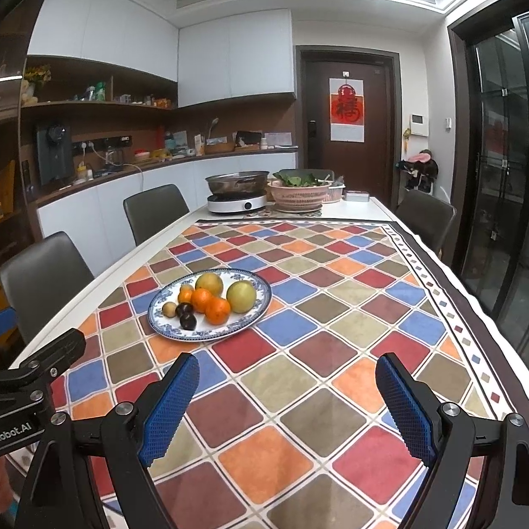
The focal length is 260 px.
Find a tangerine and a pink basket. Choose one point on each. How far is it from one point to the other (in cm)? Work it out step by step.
Tangerine: pixel (217, 313), depth: about 37.3 cm
Pink basket: pixel (291, 199), depth: about 91.6 cm
Offset across the image: about 37.1 cm
Depth offset = 91.6 - 37.3 = 54.3 cm
Distance = sqrt(offset across the image^2 + depth offset^2) = sqrt(37.1^2 + 54.3^2) = 65.8 cm
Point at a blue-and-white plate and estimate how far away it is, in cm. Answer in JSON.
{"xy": [165, 326], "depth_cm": 37.0}
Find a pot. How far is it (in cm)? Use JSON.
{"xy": [238, 184], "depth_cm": 91.2}
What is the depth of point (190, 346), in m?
0.350
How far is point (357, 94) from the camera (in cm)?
197.3
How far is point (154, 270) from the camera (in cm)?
57.2
